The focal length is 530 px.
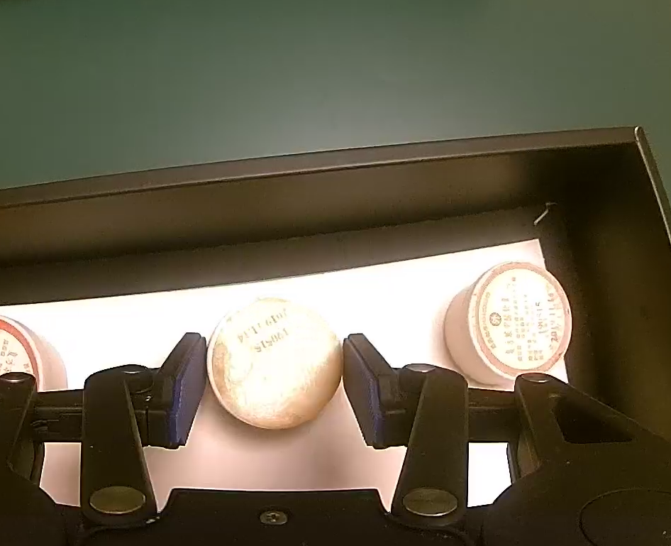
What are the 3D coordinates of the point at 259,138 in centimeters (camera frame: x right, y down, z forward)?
(-2.9, -5.1, 19.6)

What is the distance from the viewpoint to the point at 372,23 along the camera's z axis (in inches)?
8.60

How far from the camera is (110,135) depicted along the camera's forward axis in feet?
0.613

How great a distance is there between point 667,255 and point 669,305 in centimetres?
1.6

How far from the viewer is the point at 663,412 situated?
0.152 metres

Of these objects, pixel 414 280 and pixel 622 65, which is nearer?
pixel 414 280

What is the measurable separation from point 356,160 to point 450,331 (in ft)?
0.233

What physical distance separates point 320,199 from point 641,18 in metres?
0.250

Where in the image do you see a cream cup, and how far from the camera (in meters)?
[275, 365], 0.144 meters

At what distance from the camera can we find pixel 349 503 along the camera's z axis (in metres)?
0.064

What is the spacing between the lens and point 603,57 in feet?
0.782

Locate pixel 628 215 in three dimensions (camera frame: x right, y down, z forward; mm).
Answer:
(103, -17, 164)

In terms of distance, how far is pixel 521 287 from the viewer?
0.552 ft

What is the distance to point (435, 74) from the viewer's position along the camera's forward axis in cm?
21.6

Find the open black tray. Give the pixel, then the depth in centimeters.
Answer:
(627, 258), 16.7 centimeters

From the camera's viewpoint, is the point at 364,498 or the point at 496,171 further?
the point at 496,171

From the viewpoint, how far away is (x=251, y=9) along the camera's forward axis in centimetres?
21.1

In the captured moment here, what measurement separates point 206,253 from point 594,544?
0.150 meters

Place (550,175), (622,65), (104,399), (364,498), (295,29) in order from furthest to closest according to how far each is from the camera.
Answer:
(622,65) > (295,29) > (550,175) > (104,399) > (364,498)
